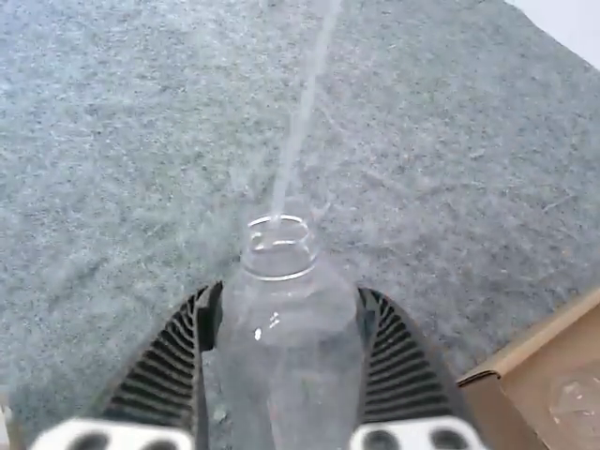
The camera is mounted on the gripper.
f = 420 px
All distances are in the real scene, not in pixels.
what is distance between the point at <360, 158> and the point at <290, 179>
Answer in a sentence.
The actual distance between the point at <360, 158> and the point at <290, 179> is close to 50mm.
How far is the point at <360, 158> from where the picture was taken? Answer in a sentence.
The point at <360, 158> has a depth from the camera of 280mm.
How far off is the point at <83, 58> from the point at <378, 169>? Answer in a sentence.
The distance from the point at <378, 169> to the point at <83, 58> is 219mm.
camera to the point at <461, 280> distance pls
Answer in a sentence.
The camera is separated from the point at <461, 280> by 247mm.
please estimate depth for the point at <83, 58>
Answer in a sentence.
The point at <83, 58> sits 296mm from the camera.
